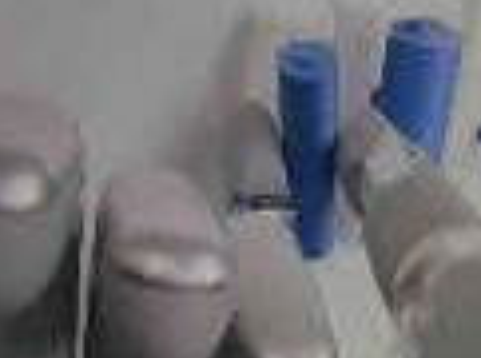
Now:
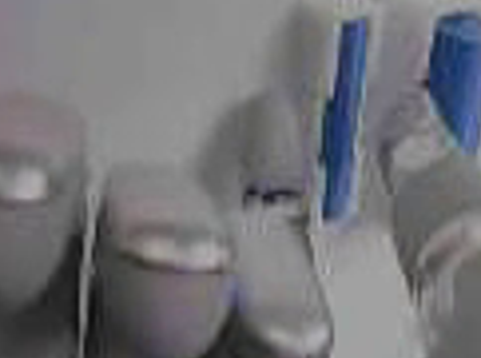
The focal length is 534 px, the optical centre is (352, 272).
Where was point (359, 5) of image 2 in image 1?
[320, 14]
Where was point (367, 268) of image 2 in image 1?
[346, 282]
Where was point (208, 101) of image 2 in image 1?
[164, 105]
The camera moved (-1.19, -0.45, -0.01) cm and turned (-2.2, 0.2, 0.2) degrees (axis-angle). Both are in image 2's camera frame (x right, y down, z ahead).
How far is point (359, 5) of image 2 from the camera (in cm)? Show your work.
In image 1: (320, 14)
Lens distortion: too large to triangulate
Depth by eye ≈ 14.2 cm
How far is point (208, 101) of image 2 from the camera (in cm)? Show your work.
In image 1: (164, 105)
Lens distortion: too large to triangulate
Depth by eye ≈ 11.9 cm
